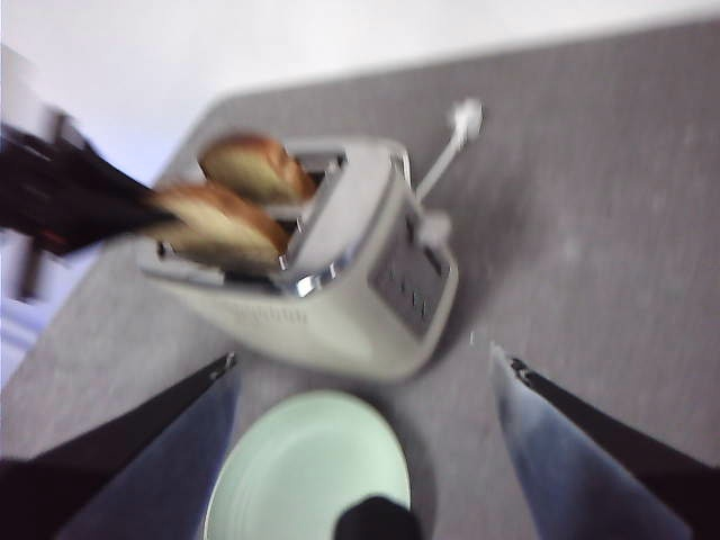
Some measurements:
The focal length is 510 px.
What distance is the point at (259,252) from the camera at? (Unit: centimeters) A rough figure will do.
38
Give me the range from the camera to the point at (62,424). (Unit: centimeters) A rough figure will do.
67
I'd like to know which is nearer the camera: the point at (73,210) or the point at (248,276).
point at (73,210)
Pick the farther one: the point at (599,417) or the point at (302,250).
point at (302,250)
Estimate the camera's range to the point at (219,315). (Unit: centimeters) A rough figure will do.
47
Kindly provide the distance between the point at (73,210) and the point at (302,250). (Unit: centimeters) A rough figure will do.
14
